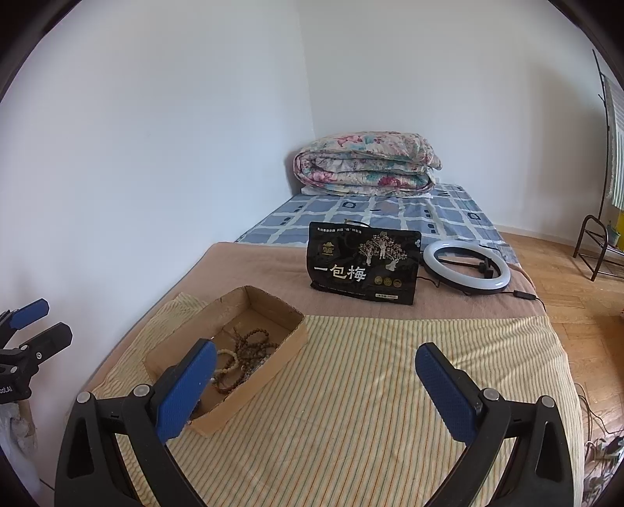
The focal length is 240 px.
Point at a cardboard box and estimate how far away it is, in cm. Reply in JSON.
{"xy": [245, 309], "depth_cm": 49.1}
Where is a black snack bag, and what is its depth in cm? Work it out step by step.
Pixel: (356, 261)
Edge pixels: (307, 256), (418, 268)
Apparent span = √((418 − 307)² + (268 − 256)²) = 112 px
Real span ≈ 23.3 cm
Depth = focal length × real span ÷ apparent span = 240 × 23.3 ÷ 112 = 49.9 cm
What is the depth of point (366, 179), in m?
1.12
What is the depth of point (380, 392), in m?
0.32
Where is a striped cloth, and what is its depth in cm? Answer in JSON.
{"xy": [345, 426], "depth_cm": 27.7}
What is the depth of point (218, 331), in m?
0.44
